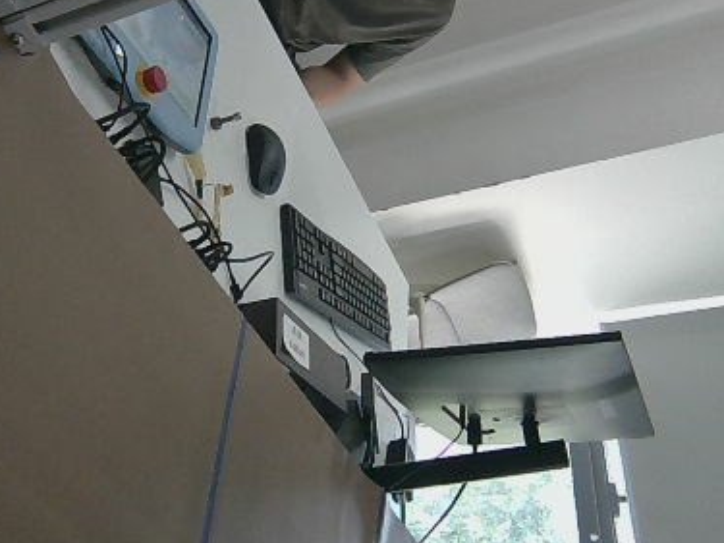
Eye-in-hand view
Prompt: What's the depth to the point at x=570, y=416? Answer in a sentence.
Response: That's 4.3 feet.

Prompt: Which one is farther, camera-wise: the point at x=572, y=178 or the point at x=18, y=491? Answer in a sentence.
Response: The point at x=572, y=178 is deeper.

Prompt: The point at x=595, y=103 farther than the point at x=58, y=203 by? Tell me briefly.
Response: Something like 6.0 feet.

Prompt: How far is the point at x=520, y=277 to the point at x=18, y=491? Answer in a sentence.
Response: The distance is about 7.2 feet.

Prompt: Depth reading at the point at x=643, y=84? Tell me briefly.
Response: Approximately 8.1 feet.

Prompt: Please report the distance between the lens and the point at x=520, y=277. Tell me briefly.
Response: Depth: 8.7 feet.

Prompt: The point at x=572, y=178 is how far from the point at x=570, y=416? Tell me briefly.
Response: Estimated: 4.1 feet.

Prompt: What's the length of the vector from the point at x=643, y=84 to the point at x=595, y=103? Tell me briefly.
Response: About 0.4 feet, straight-line.

